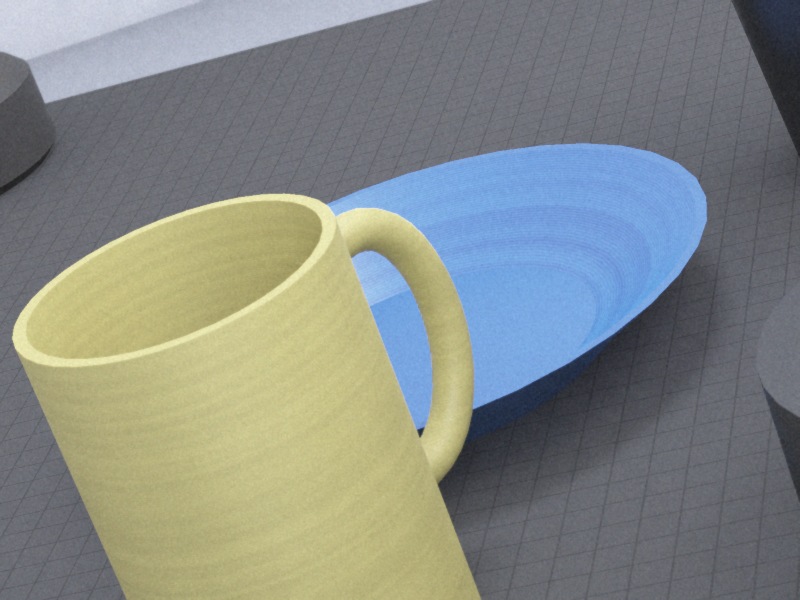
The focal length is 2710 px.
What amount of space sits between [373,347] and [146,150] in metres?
0.42

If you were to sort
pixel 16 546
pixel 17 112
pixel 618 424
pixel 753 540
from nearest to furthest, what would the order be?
1. pixel 753 540
2. pixel 618 424
3. pixel 16 546
4. pixel 17 112

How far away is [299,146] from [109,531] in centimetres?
37.1

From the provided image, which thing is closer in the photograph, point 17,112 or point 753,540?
point 753,540

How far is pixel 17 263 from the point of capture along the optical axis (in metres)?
0.92

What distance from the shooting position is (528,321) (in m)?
0.73

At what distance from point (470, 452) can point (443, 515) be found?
0.09 meters

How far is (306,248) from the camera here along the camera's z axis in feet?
1.96

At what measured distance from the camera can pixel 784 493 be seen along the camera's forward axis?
0.62 meters

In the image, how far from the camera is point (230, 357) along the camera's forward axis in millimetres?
545

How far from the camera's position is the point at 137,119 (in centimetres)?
101.7

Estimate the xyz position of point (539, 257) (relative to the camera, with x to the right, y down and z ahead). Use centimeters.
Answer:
(3.9, -1.2, 76.6)

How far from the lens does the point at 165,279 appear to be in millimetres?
611

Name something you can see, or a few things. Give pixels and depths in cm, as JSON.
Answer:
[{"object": "mug", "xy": [255, 406], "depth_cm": 55.0}]

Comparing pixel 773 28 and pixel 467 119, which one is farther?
pixel 467 119

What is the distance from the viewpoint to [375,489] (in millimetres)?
570

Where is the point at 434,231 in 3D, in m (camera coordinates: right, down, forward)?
(0.010, -0.020, 0.790)

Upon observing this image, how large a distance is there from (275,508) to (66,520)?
0.18 metres
